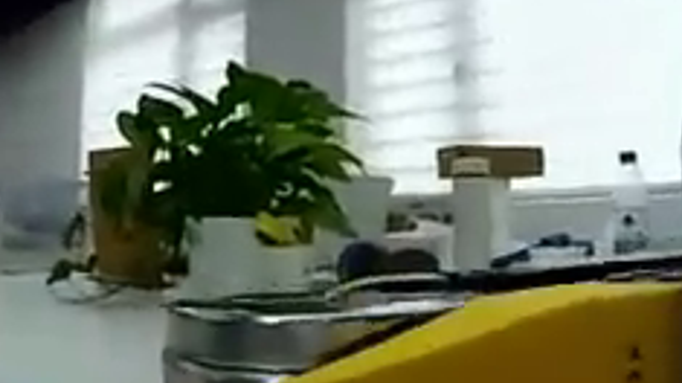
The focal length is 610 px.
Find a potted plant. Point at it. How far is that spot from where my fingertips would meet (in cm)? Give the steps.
Where the fingertips would meet: at (332, 376), depth: about 12.4 cm
Potted plant: at (230, 172), depth: about 86.3 cm
Forward = object depth - fingertip depth = 86.3 - 12.4 = 73.9 cm
Right of the fingertips: about -16.0 cm
Down from the fingertips: about -0.6 cm
Straight-line distance = sqrt(forward^2 + right^2 + down^2) = sqrt(73.9^2 + (-16.0)^2 + (-0.6)^2) = 75.6 cm
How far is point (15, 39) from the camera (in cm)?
505.6
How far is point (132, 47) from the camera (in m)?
3.929
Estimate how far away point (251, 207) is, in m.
0.880
